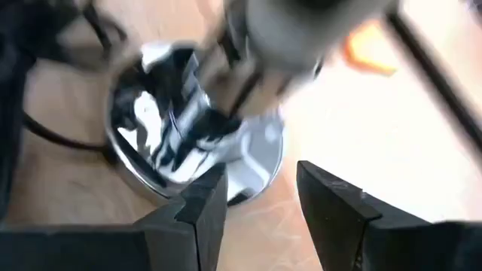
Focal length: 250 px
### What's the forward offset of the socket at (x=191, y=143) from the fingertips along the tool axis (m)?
0.029 m

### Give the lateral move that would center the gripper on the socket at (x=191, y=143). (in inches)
1.5 in to the left

